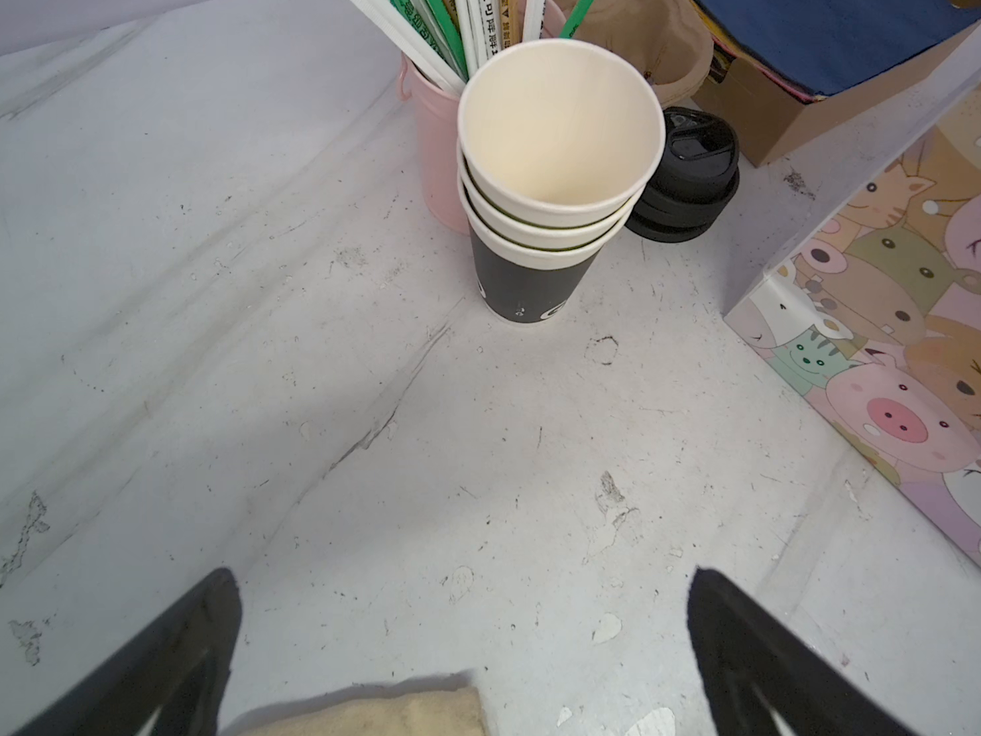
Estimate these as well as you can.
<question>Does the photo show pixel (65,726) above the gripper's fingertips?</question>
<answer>No.</answer>
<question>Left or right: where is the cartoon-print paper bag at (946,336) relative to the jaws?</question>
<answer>That's right.</answer>
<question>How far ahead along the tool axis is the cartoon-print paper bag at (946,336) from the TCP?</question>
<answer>4.7 in in the pointing direction.</answer>
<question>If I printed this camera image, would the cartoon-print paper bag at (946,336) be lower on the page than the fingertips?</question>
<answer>No.</answer>
